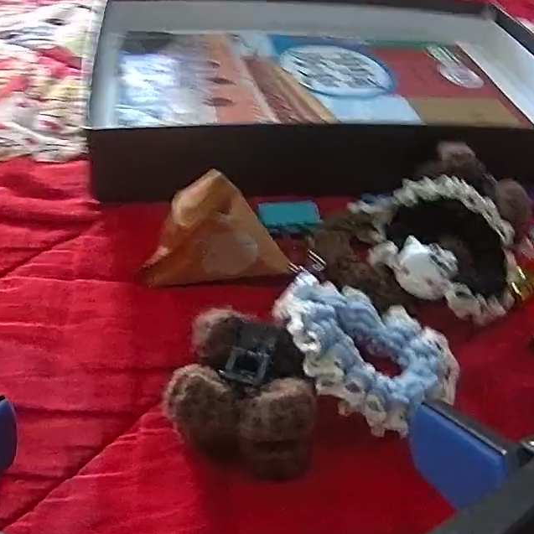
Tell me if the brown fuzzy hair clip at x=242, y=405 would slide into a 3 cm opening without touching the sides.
Nope
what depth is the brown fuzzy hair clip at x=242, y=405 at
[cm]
18.0
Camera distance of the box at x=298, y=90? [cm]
37.6
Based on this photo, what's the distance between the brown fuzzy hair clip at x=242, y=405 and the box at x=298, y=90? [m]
0.247
